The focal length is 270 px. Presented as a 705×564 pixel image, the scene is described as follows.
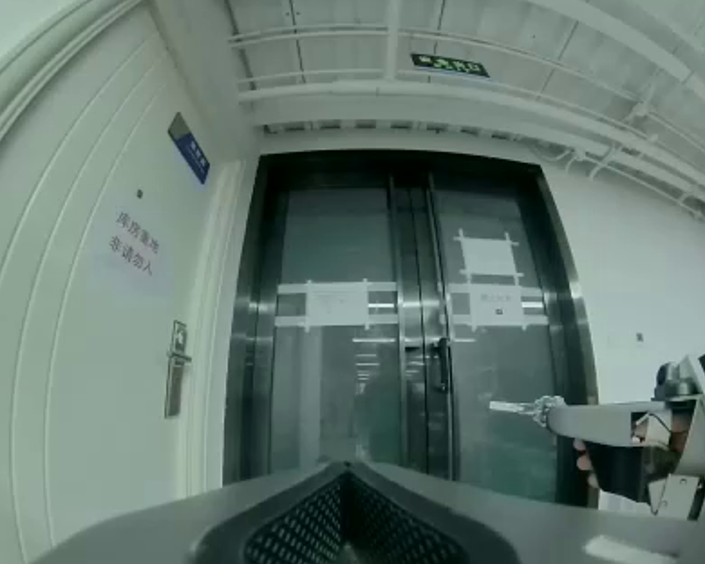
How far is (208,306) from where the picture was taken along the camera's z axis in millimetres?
992

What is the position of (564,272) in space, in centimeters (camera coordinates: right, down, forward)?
(116.3, -9.6, 130.4)

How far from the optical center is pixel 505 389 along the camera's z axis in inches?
45.96

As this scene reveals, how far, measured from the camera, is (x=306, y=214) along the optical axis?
1.595 metres

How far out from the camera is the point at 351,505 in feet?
0.270

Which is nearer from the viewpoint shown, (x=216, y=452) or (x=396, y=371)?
(x=216, y=452)

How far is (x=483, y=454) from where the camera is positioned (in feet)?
3.422

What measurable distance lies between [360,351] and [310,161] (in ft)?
3.929

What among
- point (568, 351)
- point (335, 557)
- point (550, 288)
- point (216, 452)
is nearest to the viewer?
point (335, 557)

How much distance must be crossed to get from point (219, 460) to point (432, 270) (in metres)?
1.372

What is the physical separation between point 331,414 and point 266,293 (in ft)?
2.303

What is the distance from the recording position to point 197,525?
4.8 centimetres

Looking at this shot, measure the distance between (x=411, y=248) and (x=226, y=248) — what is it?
91.6 cm

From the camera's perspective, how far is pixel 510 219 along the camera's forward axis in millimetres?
1564

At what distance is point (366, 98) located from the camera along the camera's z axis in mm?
1406

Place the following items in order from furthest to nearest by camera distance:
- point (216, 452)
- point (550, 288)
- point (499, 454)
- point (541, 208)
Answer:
1. point (541, 208)
2. point (550, 288)
3. point (499, 454)
4. point (216, 452)

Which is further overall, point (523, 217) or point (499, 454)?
point (523, 217)

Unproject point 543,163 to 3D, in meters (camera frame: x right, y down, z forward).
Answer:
(1.266, -0.841, 1.612)

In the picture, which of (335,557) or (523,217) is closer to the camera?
(335,557)

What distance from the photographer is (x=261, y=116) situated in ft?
4.752

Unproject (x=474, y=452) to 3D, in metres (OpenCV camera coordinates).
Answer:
(0.581, 0.775, 1.047)

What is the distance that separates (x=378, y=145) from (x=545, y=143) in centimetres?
117.0

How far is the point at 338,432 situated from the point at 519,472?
92.8cm
